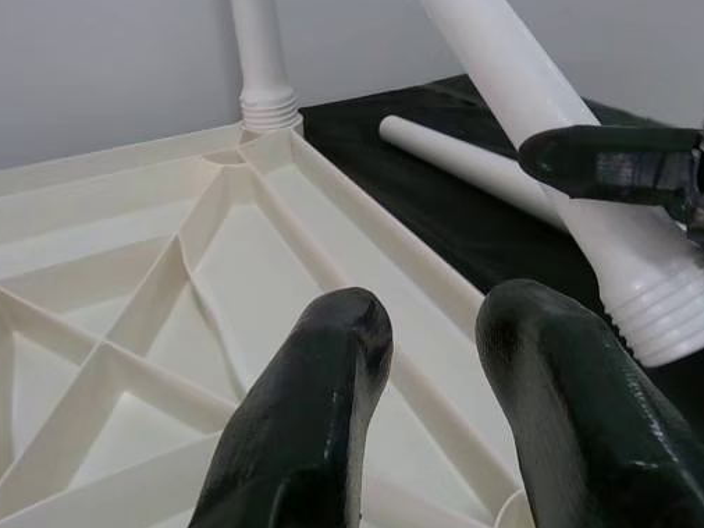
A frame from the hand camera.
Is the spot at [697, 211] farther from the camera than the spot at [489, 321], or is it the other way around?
The spot at [697, 211] lies farther out.
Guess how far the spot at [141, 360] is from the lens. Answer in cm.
25.6 cm, roughly.
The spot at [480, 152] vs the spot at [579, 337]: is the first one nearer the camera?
no
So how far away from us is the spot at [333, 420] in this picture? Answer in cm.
That's 6.2 cm.
